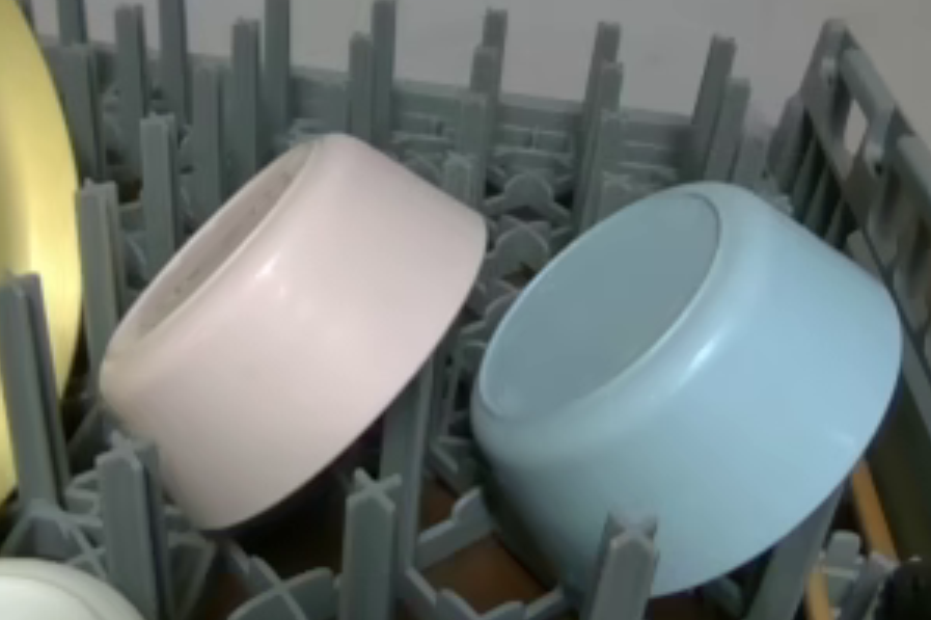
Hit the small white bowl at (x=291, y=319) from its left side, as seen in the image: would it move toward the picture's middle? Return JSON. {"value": "yes"}
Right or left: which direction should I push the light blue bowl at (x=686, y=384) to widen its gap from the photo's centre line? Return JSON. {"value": "right"}
